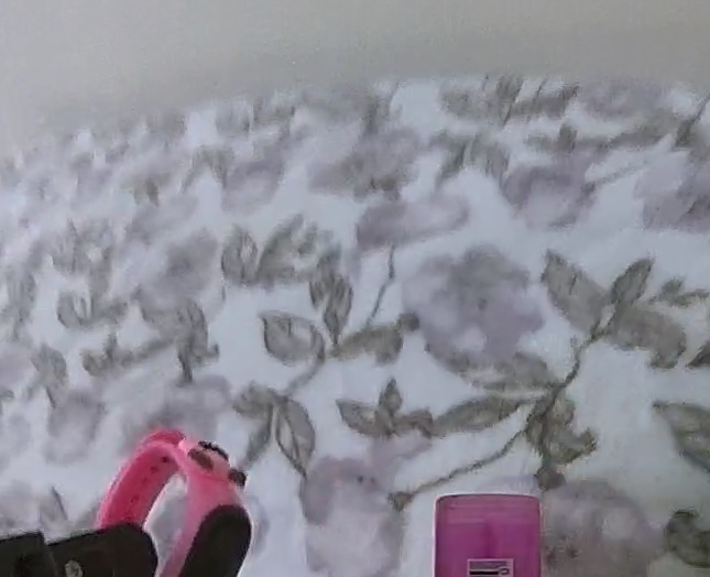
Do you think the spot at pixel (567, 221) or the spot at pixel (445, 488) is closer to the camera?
spot at pixel (445, 488)

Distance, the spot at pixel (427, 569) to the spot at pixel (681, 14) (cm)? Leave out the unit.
35.7

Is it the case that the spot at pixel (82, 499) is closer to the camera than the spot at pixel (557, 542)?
no

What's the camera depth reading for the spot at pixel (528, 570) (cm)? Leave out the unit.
10.4

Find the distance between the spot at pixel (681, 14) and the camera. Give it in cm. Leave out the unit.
36.8

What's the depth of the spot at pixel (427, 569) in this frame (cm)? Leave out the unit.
23.7

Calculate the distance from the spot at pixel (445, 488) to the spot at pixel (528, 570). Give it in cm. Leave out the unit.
15.7

